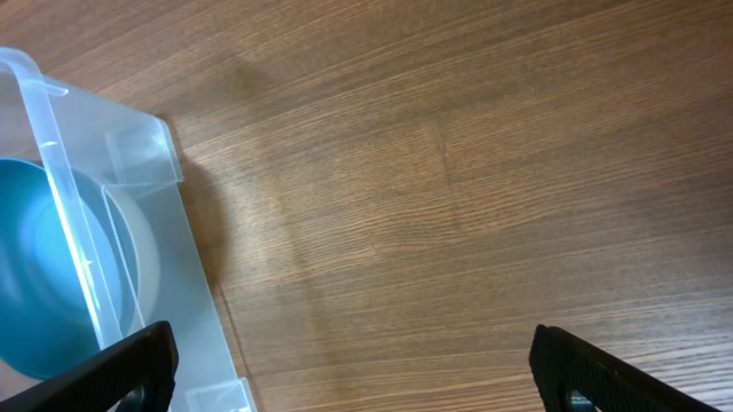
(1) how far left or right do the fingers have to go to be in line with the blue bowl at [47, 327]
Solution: 31.7cm to the left.
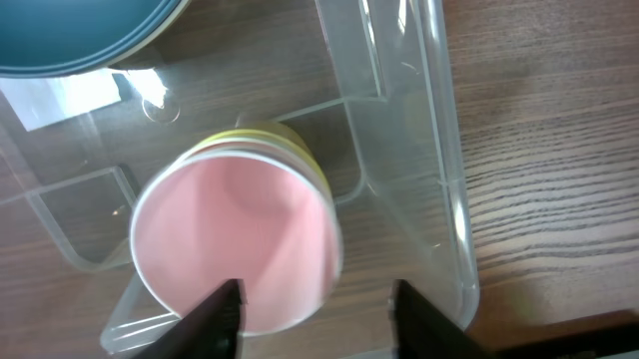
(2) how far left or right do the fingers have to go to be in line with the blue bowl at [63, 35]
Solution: 13.9cm to the left.
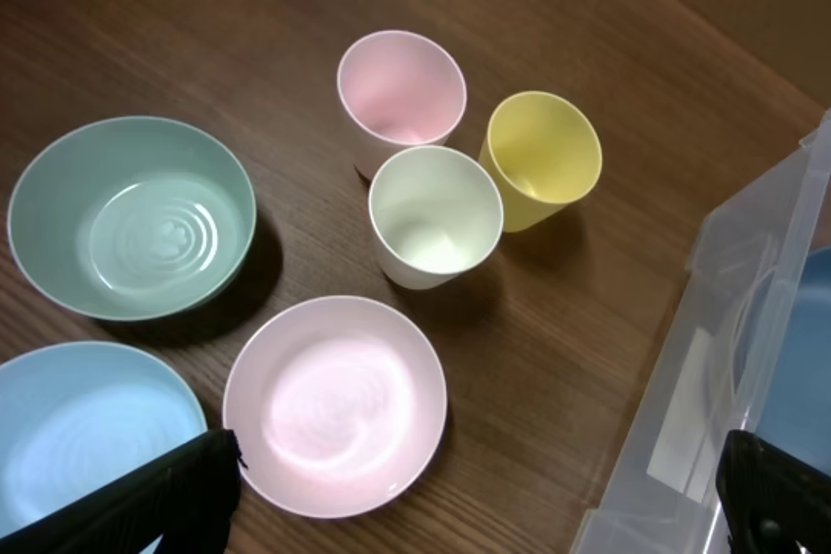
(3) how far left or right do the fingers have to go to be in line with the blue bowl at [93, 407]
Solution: 21.9cm to the left.
